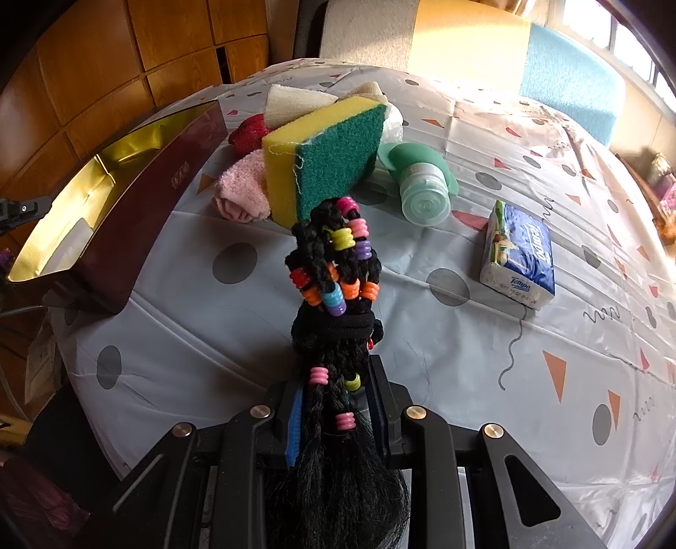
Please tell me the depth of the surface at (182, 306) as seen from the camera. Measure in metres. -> 0.144
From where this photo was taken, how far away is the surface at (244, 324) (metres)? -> 0.139
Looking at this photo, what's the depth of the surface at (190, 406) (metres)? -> 0.113
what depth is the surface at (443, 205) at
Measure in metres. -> 0.161
